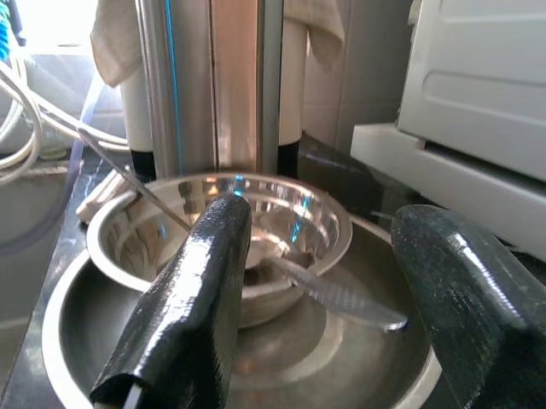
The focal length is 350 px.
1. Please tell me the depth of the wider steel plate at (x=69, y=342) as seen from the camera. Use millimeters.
Looks like 142 millimeters.
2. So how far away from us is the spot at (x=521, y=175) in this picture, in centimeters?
It's 34.1 centimeters away.
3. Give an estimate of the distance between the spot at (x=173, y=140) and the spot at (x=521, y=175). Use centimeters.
I'd say 34.0 centimeters.
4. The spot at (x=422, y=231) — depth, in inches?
Approximately 3.1 inches.
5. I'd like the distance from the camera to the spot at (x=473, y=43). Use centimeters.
I'd estimate 35.2 centimeters.
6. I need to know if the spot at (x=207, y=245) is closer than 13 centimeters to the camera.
yes
